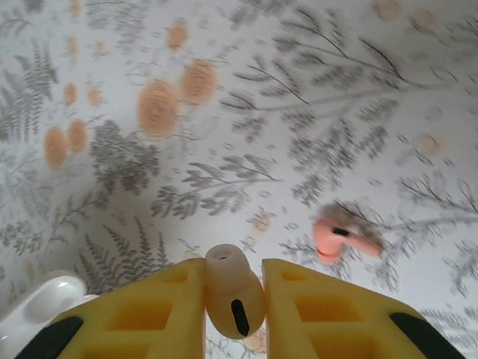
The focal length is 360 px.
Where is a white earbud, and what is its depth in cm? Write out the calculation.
Pixel: (232, 295)
Endpoints: (234, 246), (234, 339)
Apparent span = 339 − 246 = 93 px
Real span ≈ 2.2 cm
Distance = focal length × real span / apparent span = 360 × 2.2 / 93 = 8.5 cm
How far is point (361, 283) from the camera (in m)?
0.173
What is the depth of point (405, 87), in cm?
16.0
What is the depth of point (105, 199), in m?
0.295
